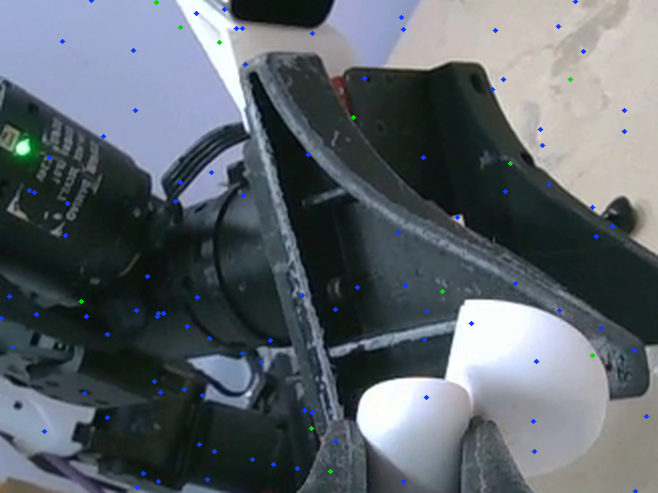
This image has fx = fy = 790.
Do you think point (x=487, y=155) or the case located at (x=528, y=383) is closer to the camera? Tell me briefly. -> The case located at (x=528, y=383) is nearer.
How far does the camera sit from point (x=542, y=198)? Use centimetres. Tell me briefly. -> I'd estimate 24.4 cm.
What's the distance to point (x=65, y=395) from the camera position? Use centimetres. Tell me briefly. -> About 34.0 cm from the camera.
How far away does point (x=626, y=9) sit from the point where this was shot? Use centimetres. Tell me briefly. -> I'd say 39.6 cm.
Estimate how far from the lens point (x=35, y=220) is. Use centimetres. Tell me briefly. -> The depth is 24.9 cm.
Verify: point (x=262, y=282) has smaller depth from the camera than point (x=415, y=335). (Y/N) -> N
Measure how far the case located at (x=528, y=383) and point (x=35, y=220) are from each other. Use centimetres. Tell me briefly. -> Around 16.7 cm, point to point.
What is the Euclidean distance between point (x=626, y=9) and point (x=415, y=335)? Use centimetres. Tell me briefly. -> The distance is about 27.6 cm.
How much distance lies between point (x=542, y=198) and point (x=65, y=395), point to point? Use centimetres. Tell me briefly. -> The distance is about 21.5 cm.
